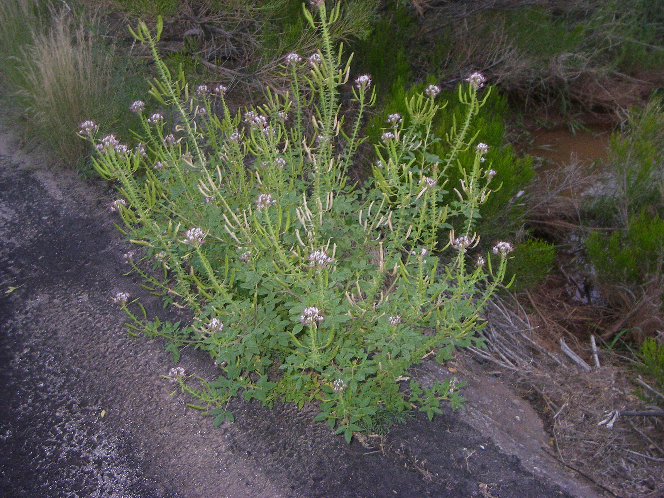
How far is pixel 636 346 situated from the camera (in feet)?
10.1

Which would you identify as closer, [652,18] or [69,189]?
[69,189]

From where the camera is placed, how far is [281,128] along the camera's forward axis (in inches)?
102

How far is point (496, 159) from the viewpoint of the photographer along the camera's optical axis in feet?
9.37

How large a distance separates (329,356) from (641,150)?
3.31m

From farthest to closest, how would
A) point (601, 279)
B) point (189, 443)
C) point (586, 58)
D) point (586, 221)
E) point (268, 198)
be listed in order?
point (586, 58)
point (586, 221)
point (601, 279)
point (189, 443)
point (268, 198)

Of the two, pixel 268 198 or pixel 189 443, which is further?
pixel 189 443

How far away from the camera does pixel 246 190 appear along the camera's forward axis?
2242mm

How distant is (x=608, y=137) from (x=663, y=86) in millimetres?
1376

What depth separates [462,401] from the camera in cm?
206

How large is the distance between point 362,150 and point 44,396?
9.03 ft

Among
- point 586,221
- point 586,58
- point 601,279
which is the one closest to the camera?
point 601,279

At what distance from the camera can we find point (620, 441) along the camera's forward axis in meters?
2.16

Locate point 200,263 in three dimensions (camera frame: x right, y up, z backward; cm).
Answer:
(-63, -7, -223)

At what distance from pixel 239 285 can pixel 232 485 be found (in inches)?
30.6

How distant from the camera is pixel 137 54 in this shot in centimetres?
405

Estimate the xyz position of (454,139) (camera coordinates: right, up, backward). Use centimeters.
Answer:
(69, 62, -265)

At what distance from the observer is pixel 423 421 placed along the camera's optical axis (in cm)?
204

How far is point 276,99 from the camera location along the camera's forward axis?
2445 mm

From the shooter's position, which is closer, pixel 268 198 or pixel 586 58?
pixel 268 198

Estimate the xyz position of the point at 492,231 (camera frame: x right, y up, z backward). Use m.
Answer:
(1.06, 0.12, -3.11)

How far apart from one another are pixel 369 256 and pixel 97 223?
2.00 meters

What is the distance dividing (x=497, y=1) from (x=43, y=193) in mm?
4203
